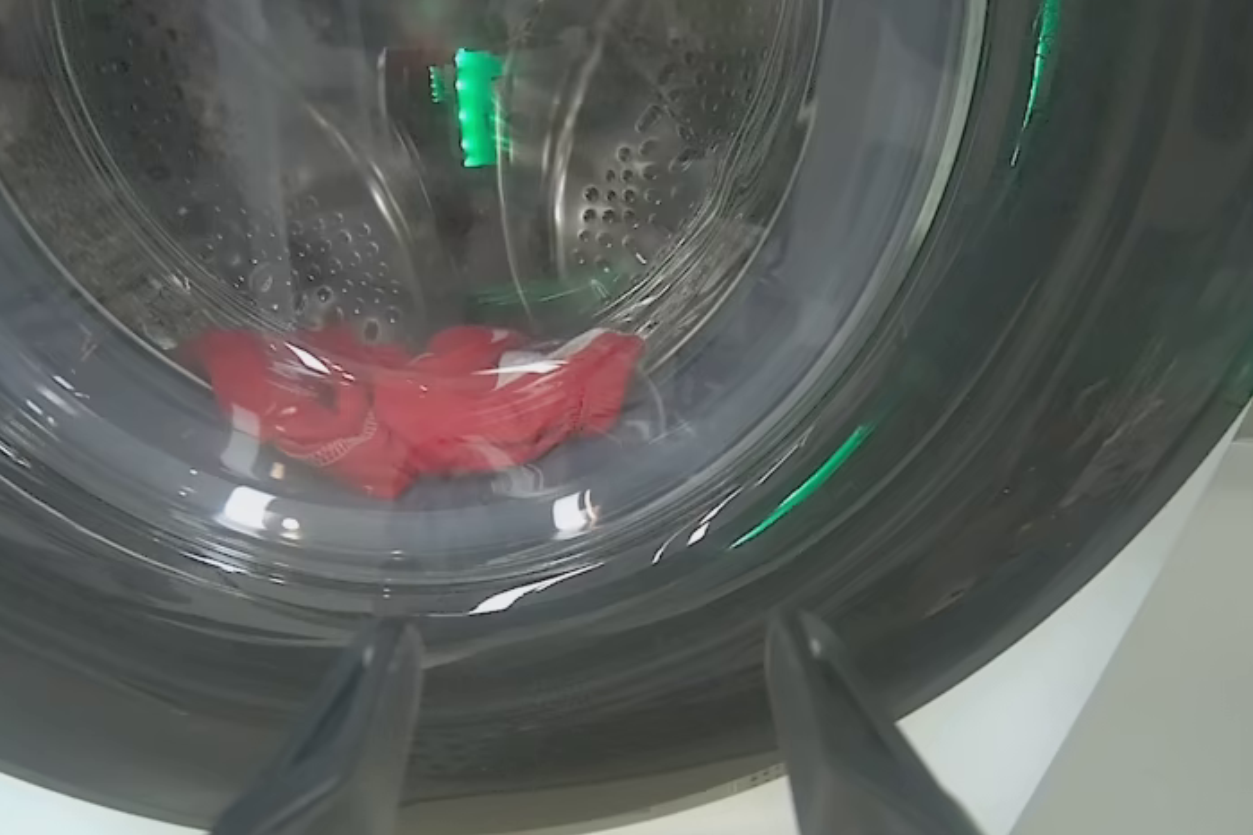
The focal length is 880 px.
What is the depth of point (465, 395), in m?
0.321
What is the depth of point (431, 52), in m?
0.273
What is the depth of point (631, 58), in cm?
27.3
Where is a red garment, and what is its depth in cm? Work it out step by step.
Location: (459, 409)
Edge pixels: (231, 416), (620, 407)
Apparent size = sqrt((620 - 231)**2 + (416 - 407)**2) = 389 px
Real size ~ 13.9 cm
Distance from the camera = focal length * real size / apparent size = 880 * 13.9 / 389 = 31.4 cm
